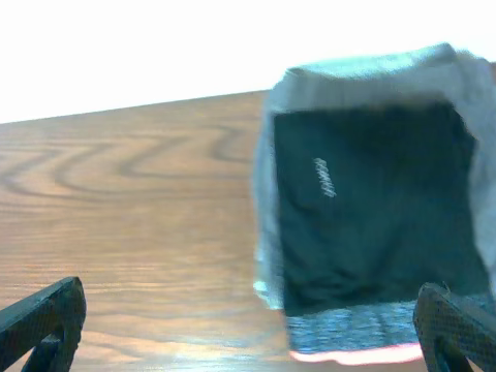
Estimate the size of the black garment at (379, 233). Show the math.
Physical span ≈ 19.4 cm
Opposite edges: (367, 108), (387, 302)
Span in pixels = sqrt((387 - 367)^2 + (302 - 108)^2) = 195 px
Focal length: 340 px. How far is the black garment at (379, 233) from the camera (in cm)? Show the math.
Distance = focal length * physical span / span in pixels = 340 * 19.4 / 195 = 33.8 cm
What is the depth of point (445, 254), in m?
0.304
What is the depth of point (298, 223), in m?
0.348
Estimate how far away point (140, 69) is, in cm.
43.3
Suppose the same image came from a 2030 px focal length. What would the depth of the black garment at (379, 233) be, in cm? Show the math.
Distance = focal length * physical span / span in pixels = 2030 * 19.4 / 195 = 202.0 cm
